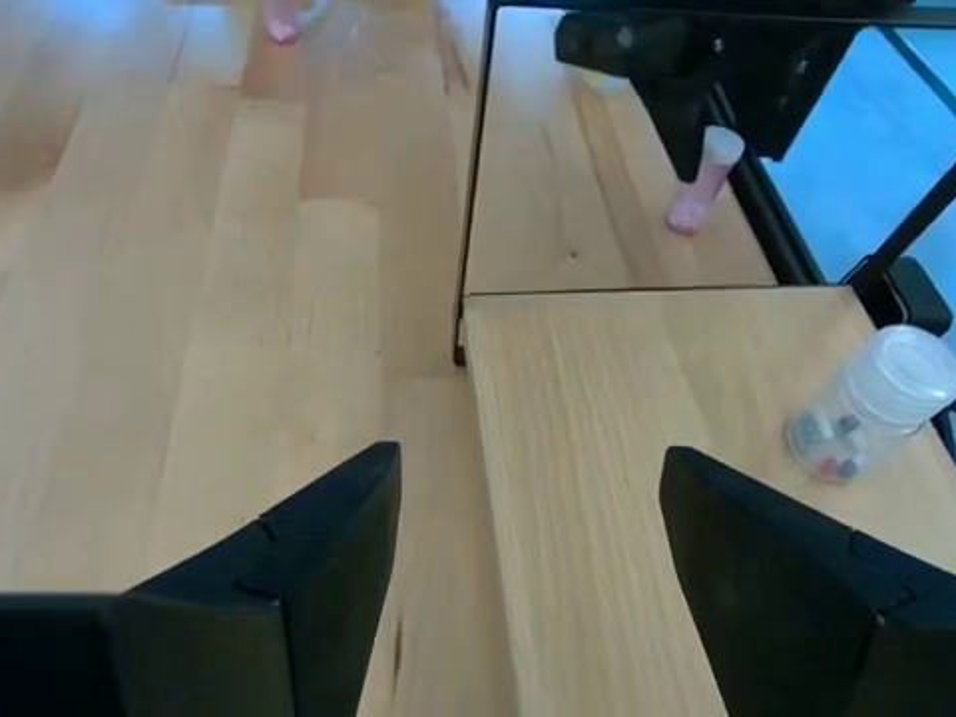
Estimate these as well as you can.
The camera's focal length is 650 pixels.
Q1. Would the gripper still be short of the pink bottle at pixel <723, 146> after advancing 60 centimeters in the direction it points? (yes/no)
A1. No

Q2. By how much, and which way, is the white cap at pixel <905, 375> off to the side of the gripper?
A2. Right by 13.4 centimeters

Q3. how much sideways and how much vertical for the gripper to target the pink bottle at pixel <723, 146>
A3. Right by 12.6 centimeters and up by 4.8 centimeters

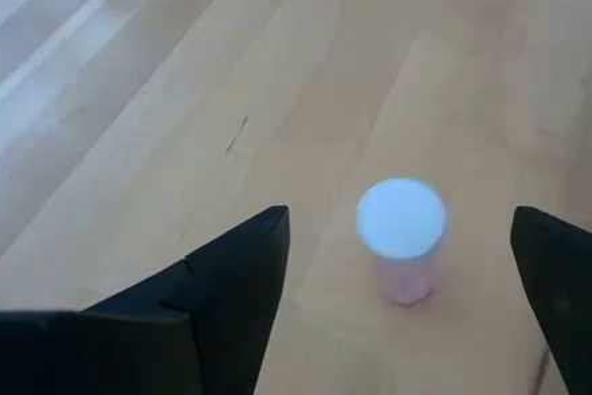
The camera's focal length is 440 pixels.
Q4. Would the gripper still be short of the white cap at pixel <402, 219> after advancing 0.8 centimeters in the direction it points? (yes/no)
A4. Yes

